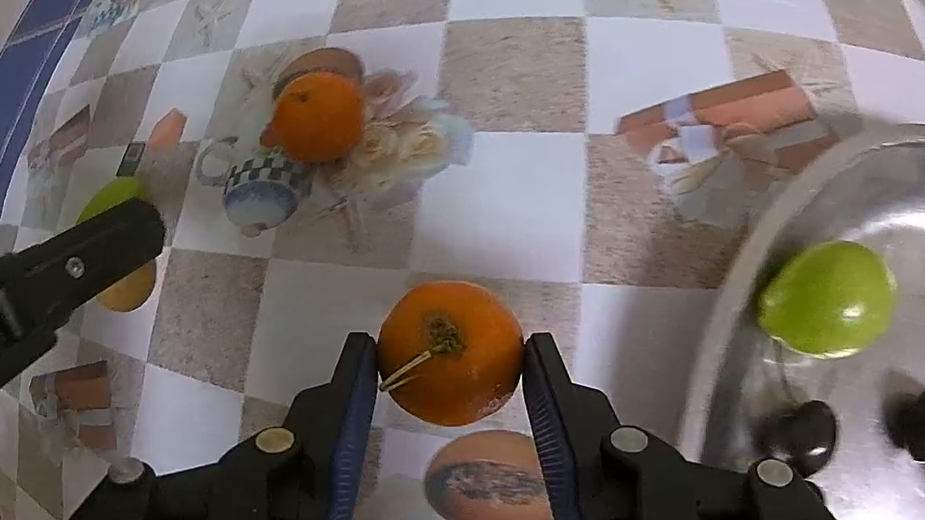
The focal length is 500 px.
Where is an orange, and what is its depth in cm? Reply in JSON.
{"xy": [467, 337], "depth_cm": 10.7}
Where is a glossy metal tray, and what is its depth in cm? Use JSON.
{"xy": [874, 201], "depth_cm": 13.8}
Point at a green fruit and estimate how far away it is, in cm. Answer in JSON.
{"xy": [828, 301], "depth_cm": 11.9}
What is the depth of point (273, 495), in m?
0.07
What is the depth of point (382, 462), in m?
0.17
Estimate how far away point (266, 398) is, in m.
0.19
